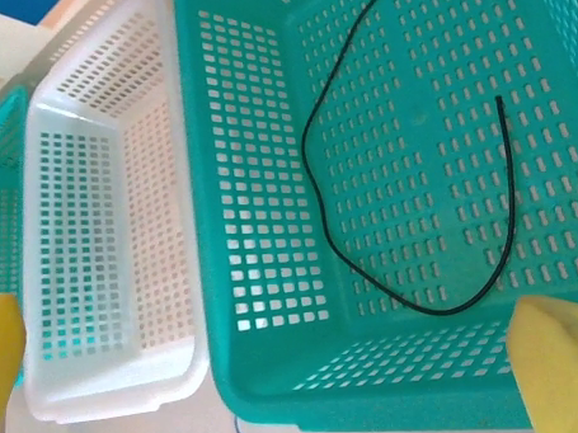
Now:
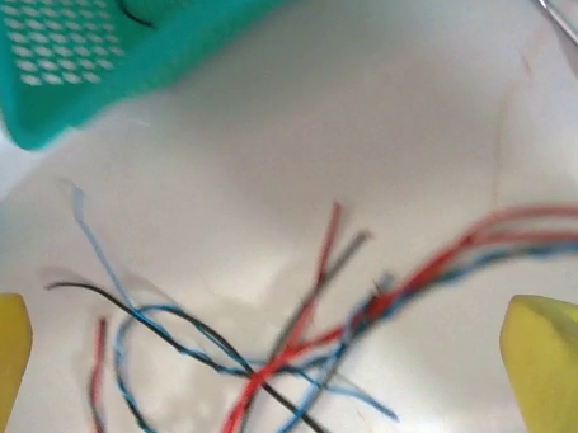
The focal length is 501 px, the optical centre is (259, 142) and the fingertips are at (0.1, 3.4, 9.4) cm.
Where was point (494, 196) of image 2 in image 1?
out of view
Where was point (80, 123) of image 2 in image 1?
[306, 427]
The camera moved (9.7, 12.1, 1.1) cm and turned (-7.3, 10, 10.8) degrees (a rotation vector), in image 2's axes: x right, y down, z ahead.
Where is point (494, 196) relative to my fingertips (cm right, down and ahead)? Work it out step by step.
In image 1: out of view, so can't triangulate
Depth ≈ 24.8 cm
Right of the camera ≈ 11.8 cm
Down from the camera ≈ 2.7 cm
Offset = (right, down, depth) − fingertips = (11.8, 2.7, 24.8) − (0.1, 3.4, 9.4) = (11.7, -0.7, 15.4) cm
Between the fingers? no
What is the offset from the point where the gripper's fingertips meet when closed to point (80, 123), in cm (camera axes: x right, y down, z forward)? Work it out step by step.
In image 1: (306, 427)
Lens distortion: small
With the camera's turn undone = (306, 427) rotated by (7.3, -10, -10.8) degrees = (262, 341)
Shift in y = 341 − 123 = 218 px
Pixels from centre = 341 − 142 = 199 px
Depth = (focal length × move down − pixels from centre × move ahead) ÷ shift = (501 × 12.1 − 199 × 1.1) ÷ 218 = (6062.1 − 218.9) ÷ 218 = 5843.2 ÷ 218 = 26.8 cm
Right of the camera = (x − centre x) × depth ÷ focal length = (80 − 259) × 26.8 ÷ 501 = -9.6 cm
Down from the camera = (y − centre y) × depth ÷ focal length = (123 − 142) × 26.8 ÷ 501 = -1.0 cm
Offset = (right, down, depth) − fingertips = (-9.6, -1.0, 26.8) − (0.1, 3.4, 9.4) = (-9.7, -4.4, 17.4) cm
Between the fingers? no
